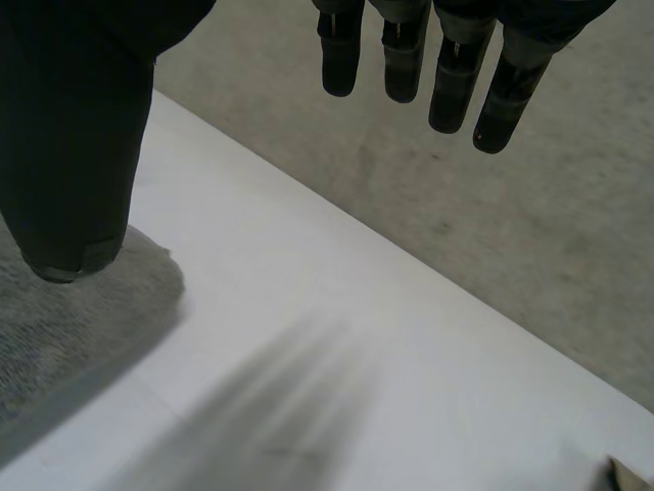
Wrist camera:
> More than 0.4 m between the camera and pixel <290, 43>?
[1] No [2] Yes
[2]
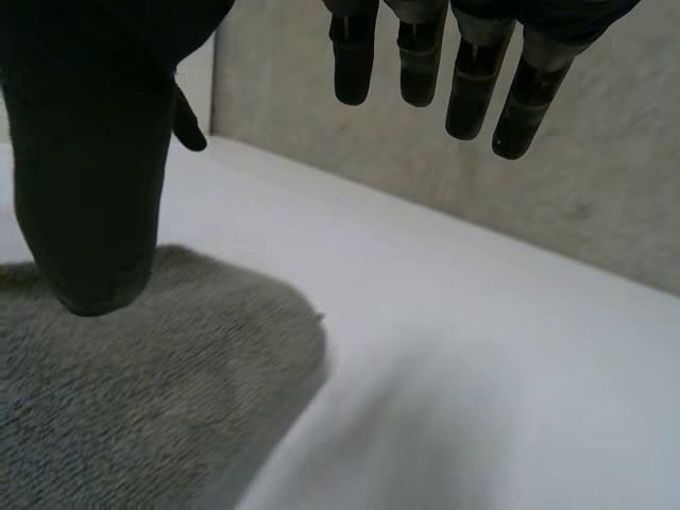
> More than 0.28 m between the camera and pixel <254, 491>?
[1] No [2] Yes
[1]
